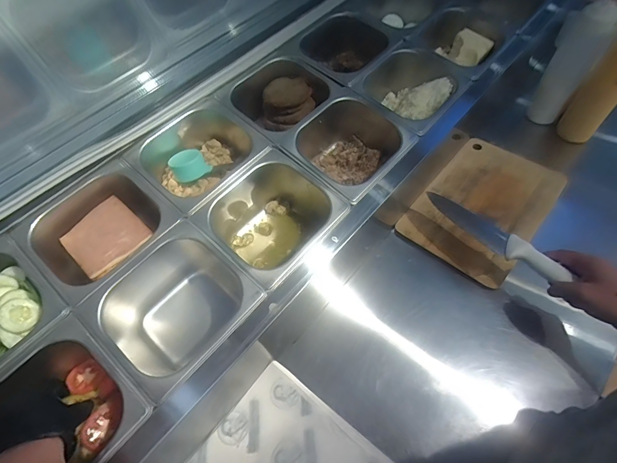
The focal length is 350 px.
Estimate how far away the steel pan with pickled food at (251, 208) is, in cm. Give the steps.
Opposite edges: (307, 171), (227, 255)
Physical size ≈ 17.8 cm
Apparent size = sqrt((307 - 227)^2 + (255 - 171)^2) = 116 px
Distance from the camera = focal length * physical size / apparent size = 350 * 17.8 / 116 = 53.7 cm
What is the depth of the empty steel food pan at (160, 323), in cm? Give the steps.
Opposite edges: (117, 360), (228, 258)
Physical size ≈ 20.4 cm
Apparent size = sqrt((228 - 117)^2 + (360 - 258)^2) = 151 px
Distance from the camera = focal length * physical size / apparent size = 350 * 20.4 / 151 = 47.3 cm
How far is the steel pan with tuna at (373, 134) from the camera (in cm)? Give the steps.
Opposite edges: (311, 112), (384, 175)
Physical size ≈ 16.4 cm
Apparent size = sqrt((384 - 311)^2 + (175 - 112)^2) = 96 px
Distance from the camera = focal length * physical size / apparent size = 350 * 16.4 / 96 = 59.8 cm
